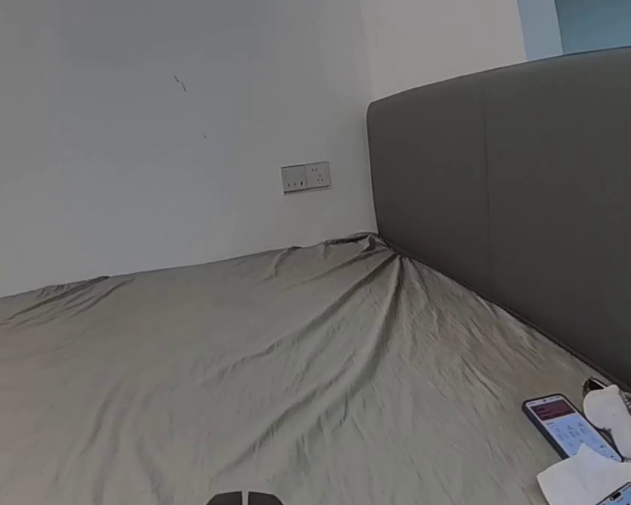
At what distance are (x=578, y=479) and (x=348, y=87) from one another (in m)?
1.444

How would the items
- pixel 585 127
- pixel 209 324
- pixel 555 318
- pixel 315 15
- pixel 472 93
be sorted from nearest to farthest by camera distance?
pixel 585 127 → pixel 555 318 → pixel 472 93 → pixel 209 324 → pixel 315 15

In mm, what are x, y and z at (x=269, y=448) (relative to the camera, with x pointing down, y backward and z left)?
(260, -521, 56)

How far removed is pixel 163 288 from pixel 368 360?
2.569ft

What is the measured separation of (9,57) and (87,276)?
91.0 centimetres

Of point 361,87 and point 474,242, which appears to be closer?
point 474,242

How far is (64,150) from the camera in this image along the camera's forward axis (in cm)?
132.9

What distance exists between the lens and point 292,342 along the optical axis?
32.67 inches

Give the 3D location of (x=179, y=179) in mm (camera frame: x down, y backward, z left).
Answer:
(-269, -1458, 479)

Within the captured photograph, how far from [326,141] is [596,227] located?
1.105 meters

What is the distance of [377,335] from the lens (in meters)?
0.814

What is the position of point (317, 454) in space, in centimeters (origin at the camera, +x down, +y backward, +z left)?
(25.9, -50.6, -0.8)

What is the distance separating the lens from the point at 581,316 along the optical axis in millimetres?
640

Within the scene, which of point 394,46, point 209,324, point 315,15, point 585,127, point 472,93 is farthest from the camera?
point 315,15

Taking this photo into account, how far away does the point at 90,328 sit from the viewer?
3.267 ft

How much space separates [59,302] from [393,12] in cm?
145.1

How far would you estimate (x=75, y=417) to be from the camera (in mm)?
598

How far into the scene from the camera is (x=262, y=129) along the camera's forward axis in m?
1.490

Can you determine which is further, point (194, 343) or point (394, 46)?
point (394, 46)

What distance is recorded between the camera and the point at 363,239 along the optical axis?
1.619 meters

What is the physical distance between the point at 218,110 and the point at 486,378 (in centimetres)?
123.1

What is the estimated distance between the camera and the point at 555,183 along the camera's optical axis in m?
0.663

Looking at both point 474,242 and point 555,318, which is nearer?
point 555,318
